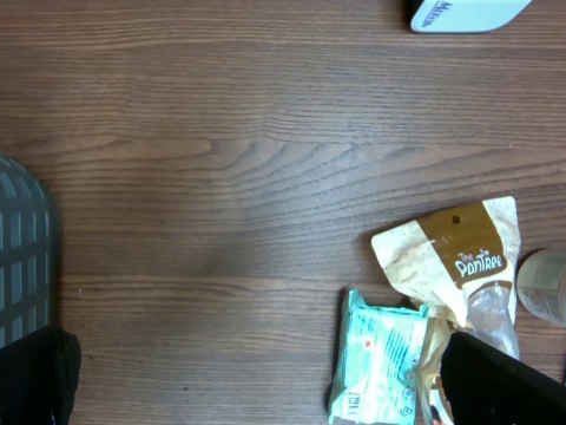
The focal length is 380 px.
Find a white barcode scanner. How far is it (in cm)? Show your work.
Position in the image: (479, 18)
Endpoints: (413, 16), (515, 16)
Size in the image = 515 - 413 = 102 px
True size ~ 8.6 cm
Depth = focal length * true size / size in the image = 380 * 8.6 / 102 = 32.0 cm
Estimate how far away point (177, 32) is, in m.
0.341
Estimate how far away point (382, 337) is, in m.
0.326
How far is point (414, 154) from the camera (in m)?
0.351
